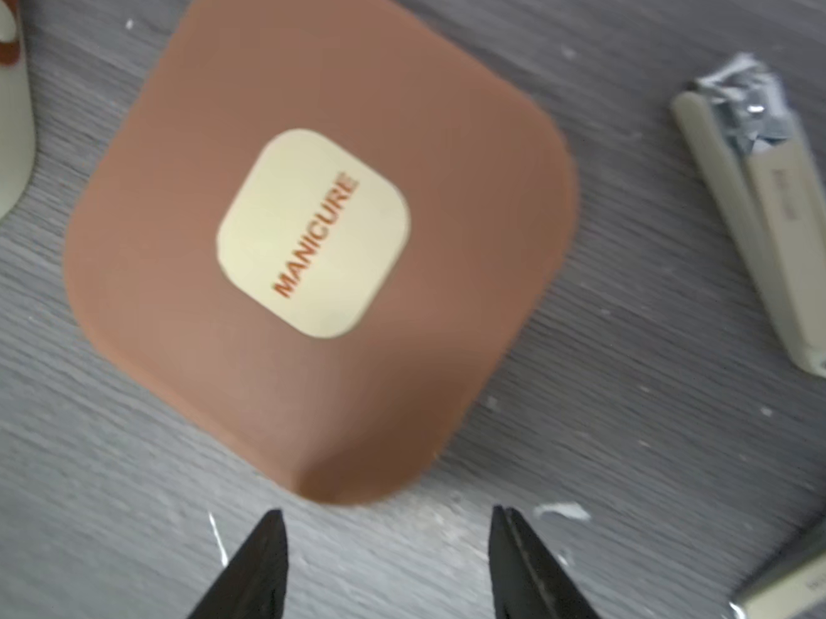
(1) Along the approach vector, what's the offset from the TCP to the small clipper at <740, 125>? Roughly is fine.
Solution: ~5 centimeters
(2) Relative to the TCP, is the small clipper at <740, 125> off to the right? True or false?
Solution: true
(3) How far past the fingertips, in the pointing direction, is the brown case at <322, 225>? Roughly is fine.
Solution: ~3 centimeters
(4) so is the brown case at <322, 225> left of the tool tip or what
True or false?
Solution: true
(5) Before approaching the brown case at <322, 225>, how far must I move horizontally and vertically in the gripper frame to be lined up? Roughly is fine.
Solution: 2 centimeters left, 6 centimeters up
